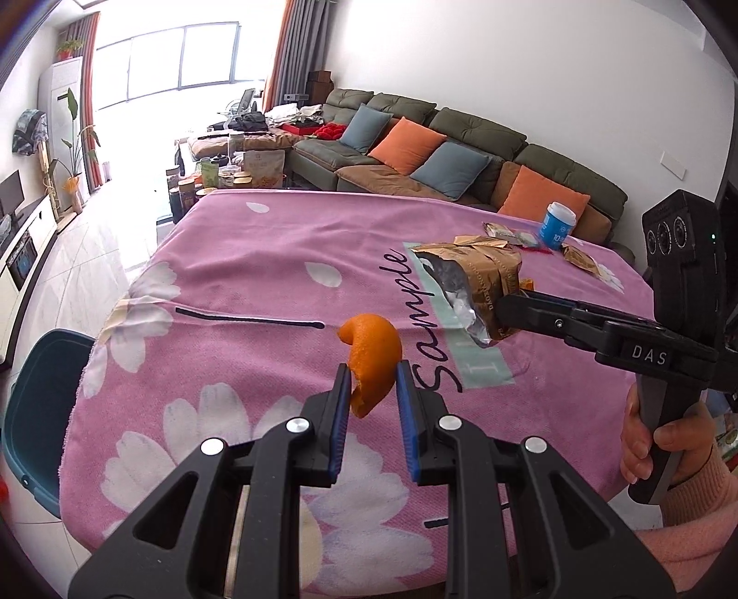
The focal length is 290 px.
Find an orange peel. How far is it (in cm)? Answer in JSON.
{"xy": [372, 364], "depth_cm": 11.5}
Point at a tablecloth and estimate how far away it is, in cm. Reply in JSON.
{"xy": [258, 258], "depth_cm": 24.5}
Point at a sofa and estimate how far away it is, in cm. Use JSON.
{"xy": [478, 132], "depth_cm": 150.4}
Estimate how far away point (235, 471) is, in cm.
6.2
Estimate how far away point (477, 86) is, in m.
1.525
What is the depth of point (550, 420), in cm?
17.3
